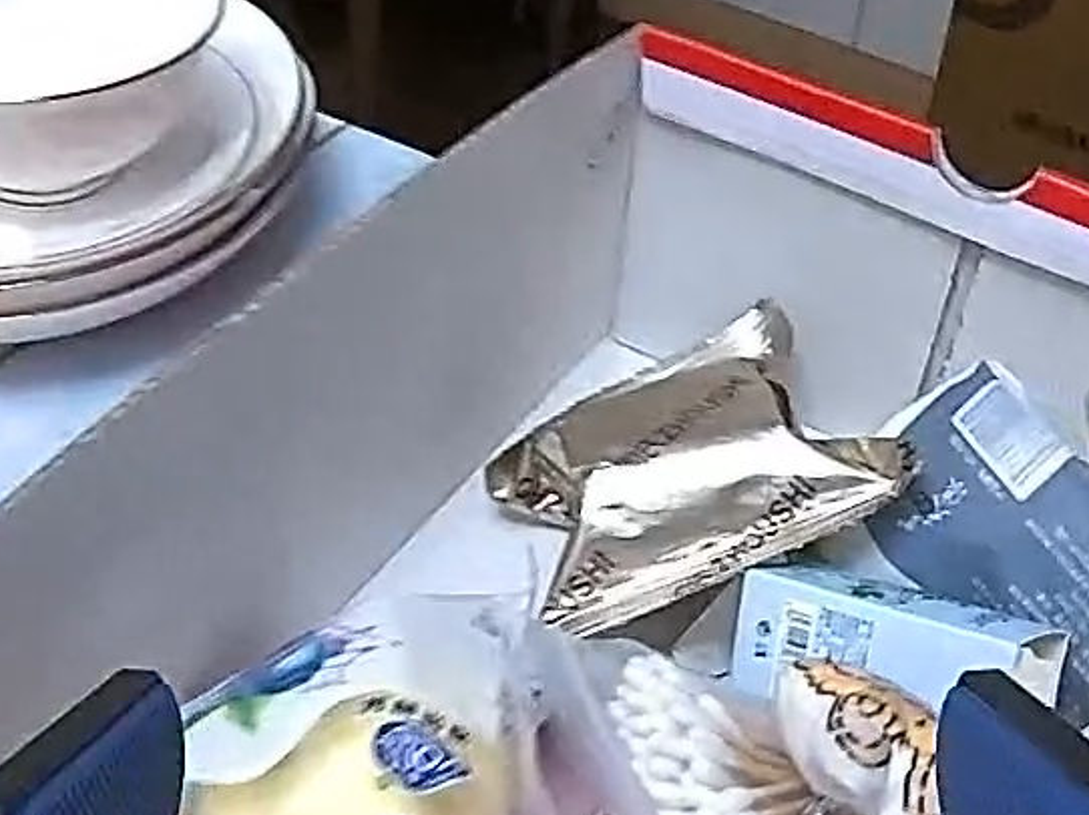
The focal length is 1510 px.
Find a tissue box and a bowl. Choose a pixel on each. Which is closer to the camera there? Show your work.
Tissue box: at (897, 633), depth ≈ 30.7 cm
Bowl: at (27, 53), depth ≈ 45.5 cm
Depths: 30.7 < 45.5
Closer: tissue box
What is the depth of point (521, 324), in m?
0.404
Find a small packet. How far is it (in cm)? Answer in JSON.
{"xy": [674, 480], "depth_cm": 35.1}
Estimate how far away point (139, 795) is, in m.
0.118
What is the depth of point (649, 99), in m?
0.408
